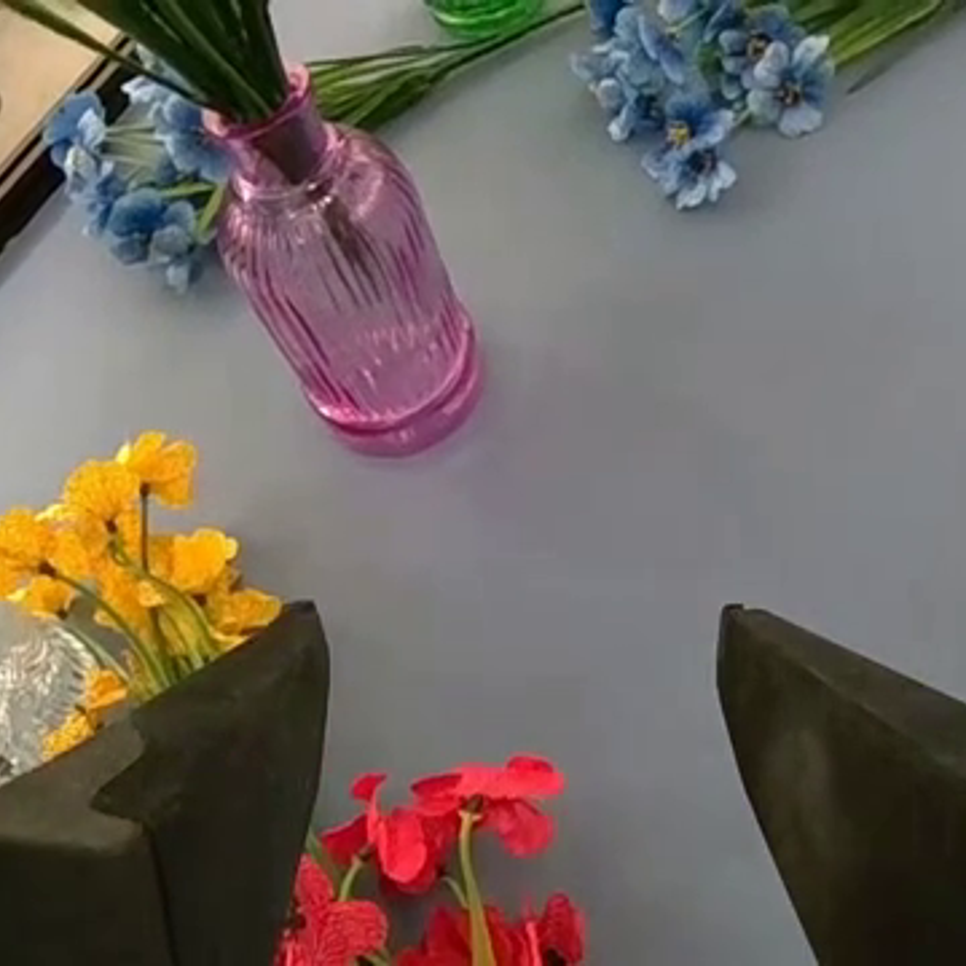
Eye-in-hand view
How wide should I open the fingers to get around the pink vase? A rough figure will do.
6 centimetres

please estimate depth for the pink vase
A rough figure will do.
24 centimetres

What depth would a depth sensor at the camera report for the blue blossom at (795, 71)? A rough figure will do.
33 centimetres

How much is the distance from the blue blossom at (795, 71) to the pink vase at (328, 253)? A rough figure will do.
21 centimetres

